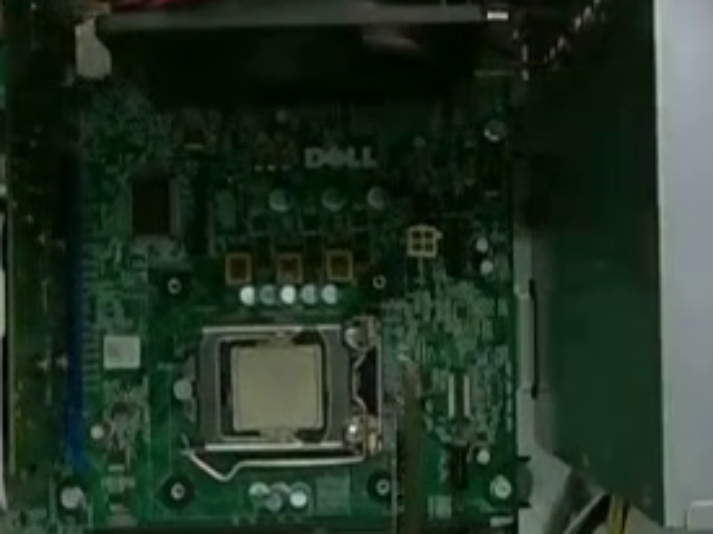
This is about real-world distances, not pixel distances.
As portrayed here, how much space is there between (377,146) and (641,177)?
14.4 centimetres

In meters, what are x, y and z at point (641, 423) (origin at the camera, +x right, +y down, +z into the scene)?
(0.071, 0.039, 0.254)

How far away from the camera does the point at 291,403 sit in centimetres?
36.9

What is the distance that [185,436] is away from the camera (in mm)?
371

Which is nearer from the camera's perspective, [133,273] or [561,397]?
[561,397]

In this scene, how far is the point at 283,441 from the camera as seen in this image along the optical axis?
1.210 ft

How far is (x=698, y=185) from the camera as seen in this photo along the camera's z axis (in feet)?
0.788

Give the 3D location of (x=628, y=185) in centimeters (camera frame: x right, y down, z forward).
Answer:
(6.9, -2.1, 26.3)

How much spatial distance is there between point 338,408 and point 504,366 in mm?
63

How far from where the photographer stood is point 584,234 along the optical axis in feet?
1.022

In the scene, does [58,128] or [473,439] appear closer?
[58,128]

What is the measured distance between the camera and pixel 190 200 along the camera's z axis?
0.377 metres

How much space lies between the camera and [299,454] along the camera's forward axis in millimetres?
371

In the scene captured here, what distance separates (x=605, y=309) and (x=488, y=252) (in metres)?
0.095

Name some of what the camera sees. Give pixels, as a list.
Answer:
- ram [395,496]

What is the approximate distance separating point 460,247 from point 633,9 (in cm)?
13.9

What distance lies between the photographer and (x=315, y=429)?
0.369 m
